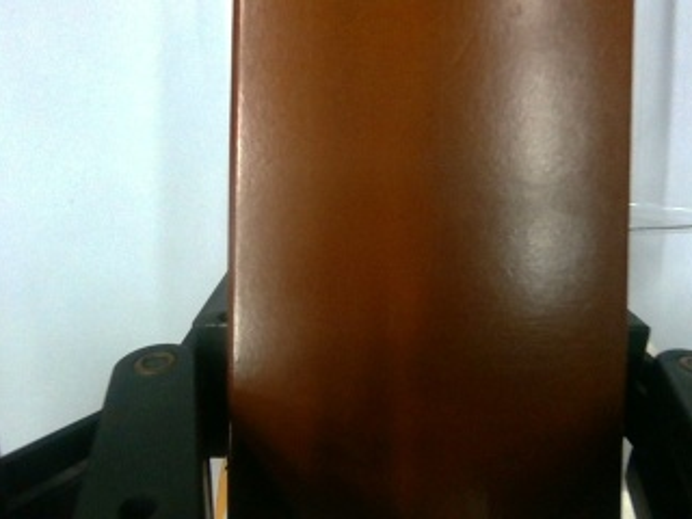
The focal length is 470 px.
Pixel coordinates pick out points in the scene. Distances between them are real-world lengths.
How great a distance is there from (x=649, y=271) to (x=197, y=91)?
0.789 ft

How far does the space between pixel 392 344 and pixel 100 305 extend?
0.214 meters

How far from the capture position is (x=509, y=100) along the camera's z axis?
68 mm

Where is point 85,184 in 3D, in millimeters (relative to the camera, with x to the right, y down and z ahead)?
(-128, -37, 230)

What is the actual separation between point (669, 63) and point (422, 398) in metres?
0.235

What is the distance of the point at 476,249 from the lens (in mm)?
70

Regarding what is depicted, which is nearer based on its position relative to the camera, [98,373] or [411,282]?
[411,282]

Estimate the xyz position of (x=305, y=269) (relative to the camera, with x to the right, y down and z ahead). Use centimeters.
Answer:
(-0.6, 0.1, 7.0)

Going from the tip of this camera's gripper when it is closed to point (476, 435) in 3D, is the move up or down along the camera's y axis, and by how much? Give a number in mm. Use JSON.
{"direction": "down", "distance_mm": 18}

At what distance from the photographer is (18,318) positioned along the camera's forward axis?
0.786ft

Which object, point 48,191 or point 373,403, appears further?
point 48,191

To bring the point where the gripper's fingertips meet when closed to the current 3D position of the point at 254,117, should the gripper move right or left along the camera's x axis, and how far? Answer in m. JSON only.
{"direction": "left", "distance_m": 0.023}

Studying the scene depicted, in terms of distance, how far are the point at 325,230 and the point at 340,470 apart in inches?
1.46

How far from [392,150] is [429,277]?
0.020 meters

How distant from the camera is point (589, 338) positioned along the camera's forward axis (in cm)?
7.0

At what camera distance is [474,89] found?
6.8 cm

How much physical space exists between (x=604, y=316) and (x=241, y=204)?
2.24 inches

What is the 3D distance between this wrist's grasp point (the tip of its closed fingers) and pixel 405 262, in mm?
43

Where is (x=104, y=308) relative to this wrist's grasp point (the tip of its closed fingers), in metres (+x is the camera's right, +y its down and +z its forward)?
(-0.133, 0.016, 0.127)

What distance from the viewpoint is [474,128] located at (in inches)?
2.69

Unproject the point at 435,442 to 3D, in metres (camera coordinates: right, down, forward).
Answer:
(0.014, 0.028, 0.072)

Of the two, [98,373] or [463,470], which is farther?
[98,373]

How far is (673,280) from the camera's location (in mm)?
236

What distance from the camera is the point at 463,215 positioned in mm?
69

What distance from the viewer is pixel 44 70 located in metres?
0.221
